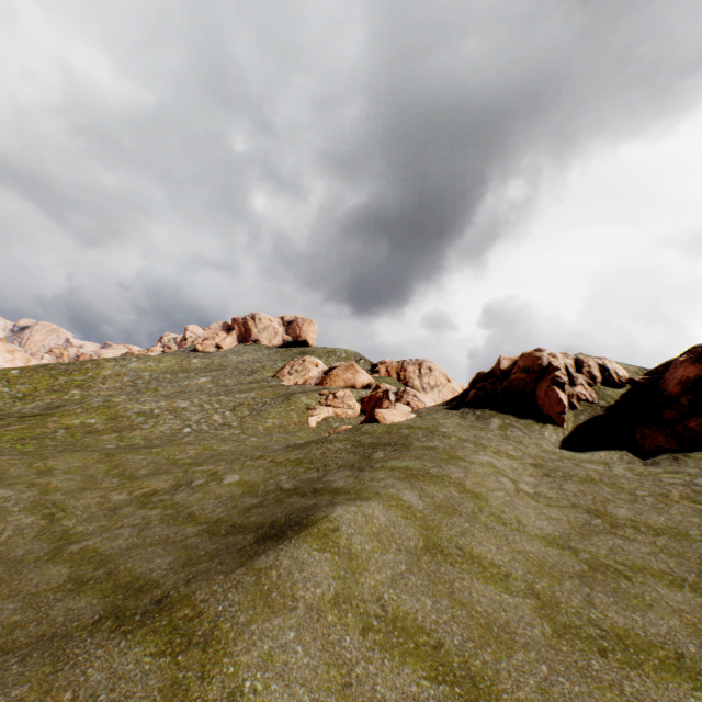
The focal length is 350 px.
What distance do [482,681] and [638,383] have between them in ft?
88.5

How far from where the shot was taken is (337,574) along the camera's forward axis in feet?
24.0

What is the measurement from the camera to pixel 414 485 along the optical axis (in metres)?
12.6

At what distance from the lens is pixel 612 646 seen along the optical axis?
255 inches

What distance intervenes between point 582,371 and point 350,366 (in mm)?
39649

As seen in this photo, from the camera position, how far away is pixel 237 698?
4.80 m

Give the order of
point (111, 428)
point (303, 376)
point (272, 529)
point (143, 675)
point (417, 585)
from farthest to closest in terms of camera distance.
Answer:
point (303, 376), point (111, 428), point (272, 529), point (417, 585), point (143, 675)

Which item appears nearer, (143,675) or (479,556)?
(143,675)

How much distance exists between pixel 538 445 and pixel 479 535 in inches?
478

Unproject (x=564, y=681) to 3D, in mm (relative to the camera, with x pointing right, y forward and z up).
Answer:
(3433, 5648, -5322)

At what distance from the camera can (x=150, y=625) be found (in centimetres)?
600

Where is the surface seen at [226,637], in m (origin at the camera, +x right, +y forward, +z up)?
(-2.02, 5.71, -4.66)

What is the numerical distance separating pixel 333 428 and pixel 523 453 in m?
24.5

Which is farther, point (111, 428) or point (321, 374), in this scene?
point (321, 374)

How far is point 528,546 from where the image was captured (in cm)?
977

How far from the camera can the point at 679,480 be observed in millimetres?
14734

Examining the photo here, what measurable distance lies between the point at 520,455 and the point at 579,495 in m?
4.23

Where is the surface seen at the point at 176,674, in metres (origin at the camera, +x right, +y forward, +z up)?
(-2.54, 5.10, -4.69)

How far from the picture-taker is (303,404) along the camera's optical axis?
45.5 metres

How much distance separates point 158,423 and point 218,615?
34809mm

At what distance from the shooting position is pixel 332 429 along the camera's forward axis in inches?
1544

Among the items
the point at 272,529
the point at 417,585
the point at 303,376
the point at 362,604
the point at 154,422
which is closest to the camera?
the point at 362,604

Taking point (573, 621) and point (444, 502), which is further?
point (444, 502)
